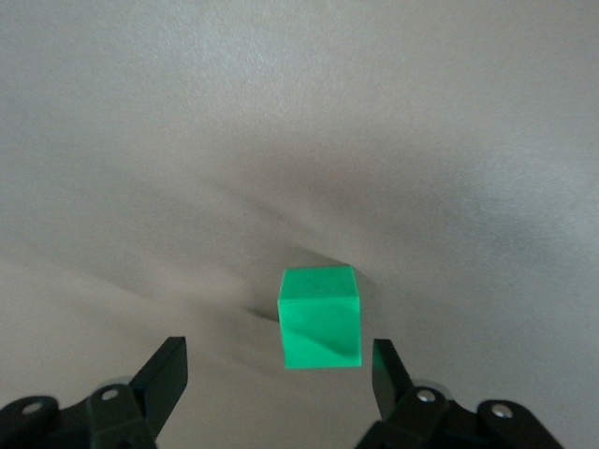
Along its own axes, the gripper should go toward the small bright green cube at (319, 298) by 1.7 cm right and 3.5 cm up.
